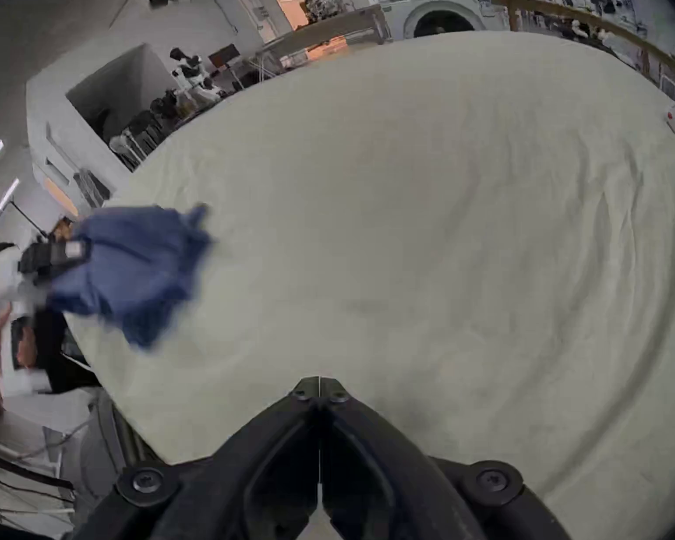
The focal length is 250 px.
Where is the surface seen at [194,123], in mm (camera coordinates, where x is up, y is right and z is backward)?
(623, -588, -813)

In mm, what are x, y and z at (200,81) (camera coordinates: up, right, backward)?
(2889, -2005, -2667)

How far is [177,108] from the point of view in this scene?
11.259ft

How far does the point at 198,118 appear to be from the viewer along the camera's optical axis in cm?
85.1

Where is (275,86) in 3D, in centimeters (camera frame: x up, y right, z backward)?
(58.8, -18.6, -63.9)

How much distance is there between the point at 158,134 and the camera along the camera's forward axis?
3514 millimetres

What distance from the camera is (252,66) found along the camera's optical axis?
403.1 cm

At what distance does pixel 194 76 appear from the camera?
2563 millimetres

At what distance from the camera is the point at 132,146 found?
288.2 cm

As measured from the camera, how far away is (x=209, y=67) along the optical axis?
11.934ft

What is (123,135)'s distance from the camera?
2.669 metres

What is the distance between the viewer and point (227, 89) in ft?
13.777
